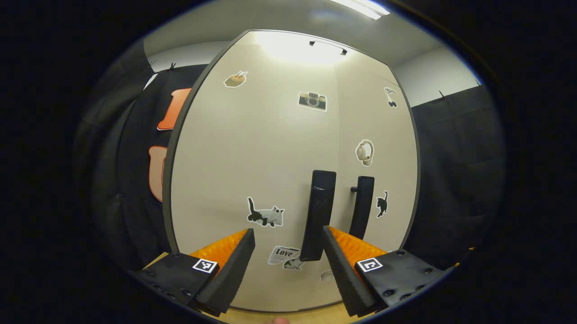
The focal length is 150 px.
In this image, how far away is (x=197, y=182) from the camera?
0.192 metres

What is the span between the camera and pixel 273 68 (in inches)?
9.62

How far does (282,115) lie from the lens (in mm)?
230

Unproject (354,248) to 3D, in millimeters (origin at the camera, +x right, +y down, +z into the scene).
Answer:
(56, 81, 93)

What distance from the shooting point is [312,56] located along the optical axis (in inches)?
10.43

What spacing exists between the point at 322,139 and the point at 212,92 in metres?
0.230

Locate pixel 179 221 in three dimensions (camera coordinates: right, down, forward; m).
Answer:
(-0.183, 0.110, 0.174)

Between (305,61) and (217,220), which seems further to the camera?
(305,61)

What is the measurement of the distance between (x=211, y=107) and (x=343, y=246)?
29.1 cm

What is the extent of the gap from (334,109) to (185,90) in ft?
3.090

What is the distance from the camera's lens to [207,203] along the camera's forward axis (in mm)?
190

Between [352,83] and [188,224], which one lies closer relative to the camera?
[188,224]

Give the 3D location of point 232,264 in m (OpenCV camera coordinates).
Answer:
(-0.039, 0.081, 0.073)

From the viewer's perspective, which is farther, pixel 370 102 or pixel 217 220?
pixel 370 102

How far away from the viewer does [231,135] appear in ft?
0.696

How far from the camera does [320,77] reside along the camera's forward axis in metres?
0.257

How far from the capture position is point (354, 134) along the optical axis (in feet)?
0.808

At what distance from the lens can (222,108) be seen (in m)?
0.215

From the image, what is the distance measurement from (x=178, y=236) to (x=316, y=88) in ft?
1.348

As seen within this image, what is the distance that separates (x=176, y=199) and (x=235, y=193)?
0.361 ft

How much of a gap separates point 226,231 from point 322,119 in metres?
0.268
